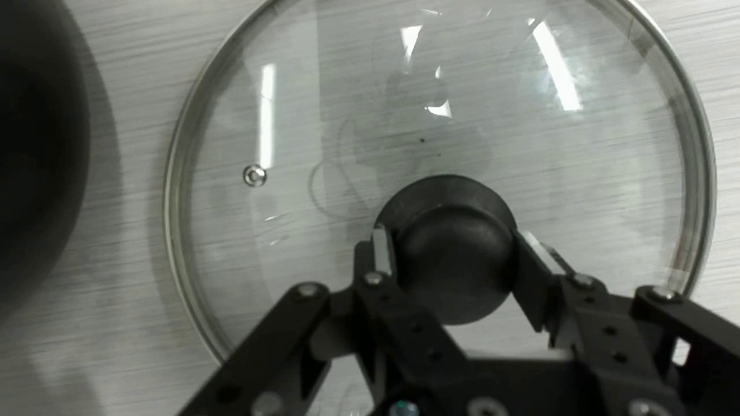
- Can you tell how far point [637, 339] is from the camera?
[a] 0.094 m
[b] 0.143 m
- a
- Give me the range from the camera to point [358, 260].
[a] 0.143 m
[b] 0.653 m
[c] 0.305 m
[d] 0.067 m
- a
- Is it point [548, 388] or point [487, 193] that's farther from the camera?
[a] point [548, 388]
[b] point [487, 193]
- b
